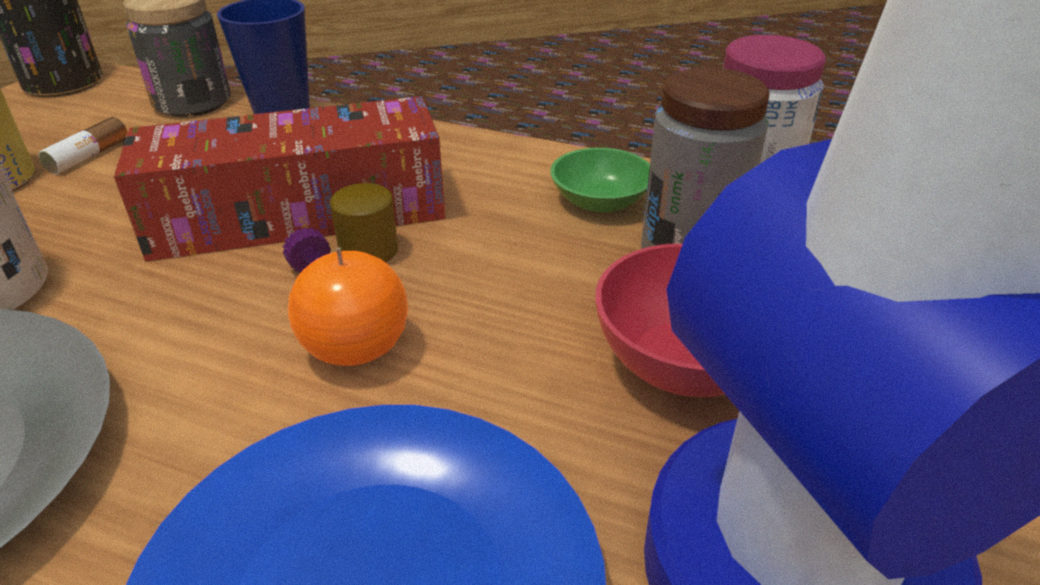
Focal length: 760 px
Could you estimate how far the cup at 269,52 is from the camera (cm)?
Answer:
~64 cm
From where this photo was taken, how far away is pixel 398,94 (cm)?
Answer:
~306 cm
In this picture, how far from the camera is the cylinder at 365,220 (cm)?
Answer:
~49 cm
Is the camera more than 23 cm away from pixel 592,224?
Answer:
yes
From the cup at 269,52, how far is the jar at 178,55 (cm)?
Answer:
~9 cm
